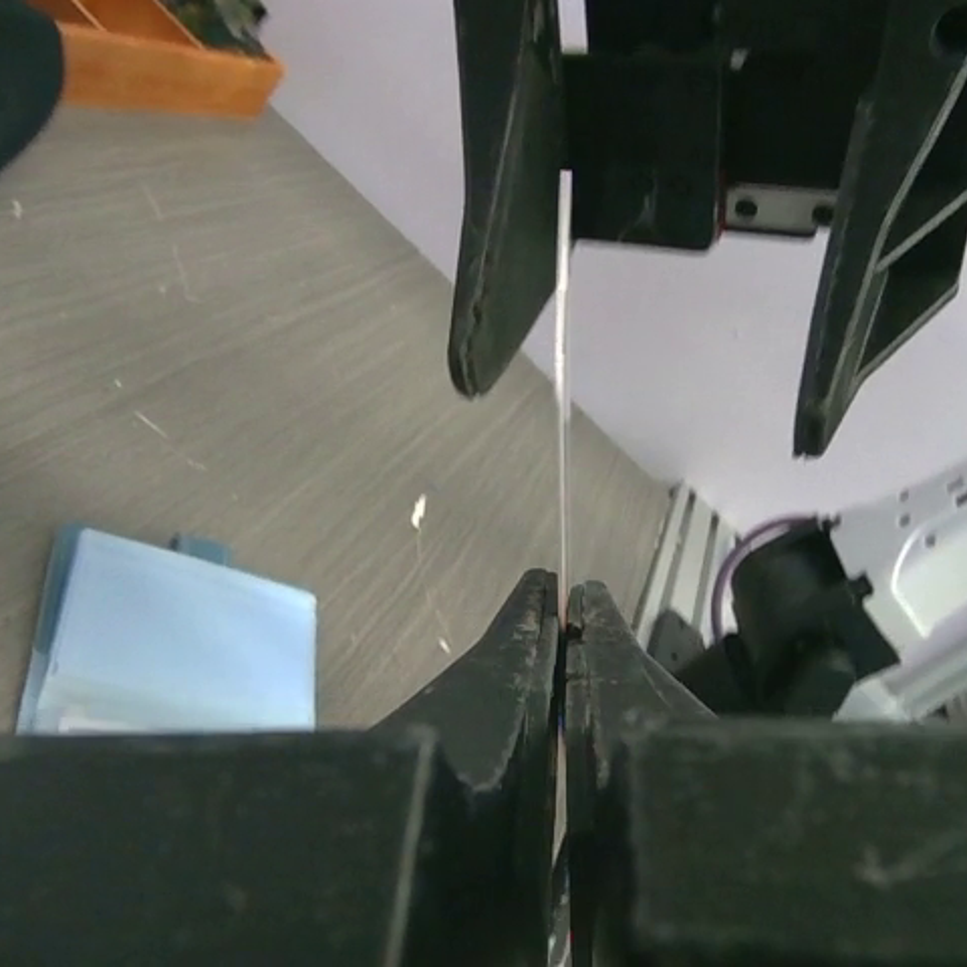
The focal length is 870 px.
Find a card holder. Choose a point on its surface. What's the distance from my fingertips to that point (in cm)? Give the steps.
Where the fingertips would meet: pixel (559, 594), depth ≈ 14.9 cm
Card holder: pixel (172, 645), depth ≈ 31.0 cm
Ahead = object depth − fingertip depth = 31.0 − 14.9 = 16.1 cm
Right of the fingertips ≈ -14.1 cm
Down from the fingertips ≈ 3.8 cm
Straight-line distance = √(ahead² + right² + down²) = √(16.1² + (-14.1)² + 3.8²) = 21.7 cm
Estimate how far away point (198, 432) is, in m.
0.407
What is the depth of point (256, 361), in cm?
47.3
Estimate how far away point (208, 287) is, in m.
0.484
